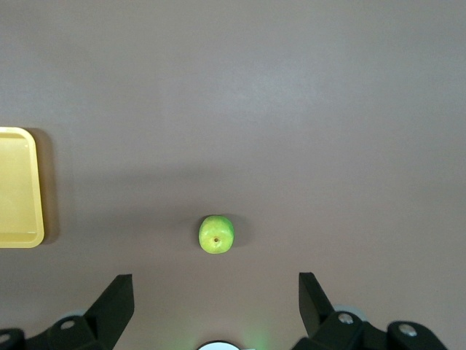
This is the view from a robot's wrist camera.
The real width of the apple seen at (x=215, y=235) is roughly 3in.
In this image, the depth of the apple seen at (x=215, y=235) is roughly 23in.
